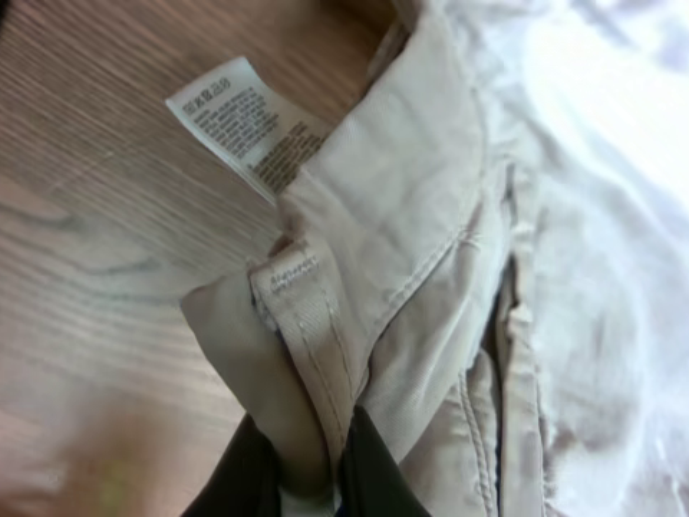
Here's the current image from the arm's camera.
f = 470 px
- the point at column 399, row 23 camera range: 0.180 metres
- the point at column 65, row 411 depth estimate: 0.236 metres
- the point at column 237, row 62 or the point at column 276, row 369 in front: the point at column 276, row 369
